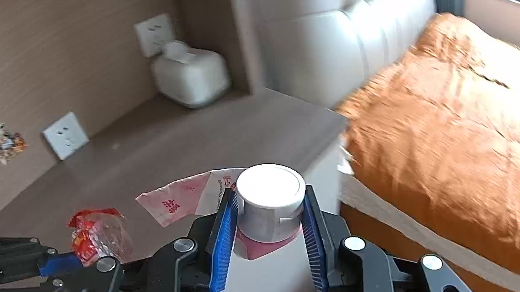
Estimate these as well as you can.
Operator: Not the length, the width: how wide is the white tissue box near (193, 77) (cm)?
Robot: 11.5 cm.
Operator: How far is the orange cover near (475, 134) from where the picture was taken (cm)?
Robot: 66.8 cm.
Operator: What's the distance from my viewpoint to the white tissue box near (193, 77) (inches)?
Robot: 18.7 in.
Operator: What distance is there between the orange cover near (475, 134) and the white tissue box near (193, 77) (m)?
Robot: 0.865 m.
